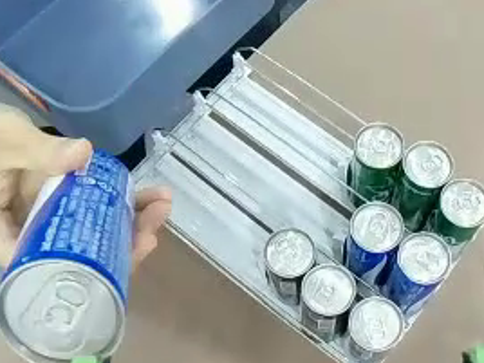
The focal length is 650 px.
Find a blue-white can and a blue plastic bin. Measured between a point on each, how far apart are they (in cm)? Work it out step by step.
Blue-white can: at (421, 264), depth ≈ 59.4 cm
Blue plastic bin: at (120, 2), depth ≈ 67.4 cm
Gap across the image ≈ 40.8 cm
Depth gap = 67.4 - 59.4 = 8.0 cm
Total distance = sqrt(gap across the image^2 + depth gap^2) = sqrt(40.8^2 + 8.0^2) = 41.6 cm
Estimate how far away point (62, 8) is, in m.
0.663
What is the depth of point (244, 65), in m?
0.854
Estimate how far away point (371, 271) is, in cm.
65.1
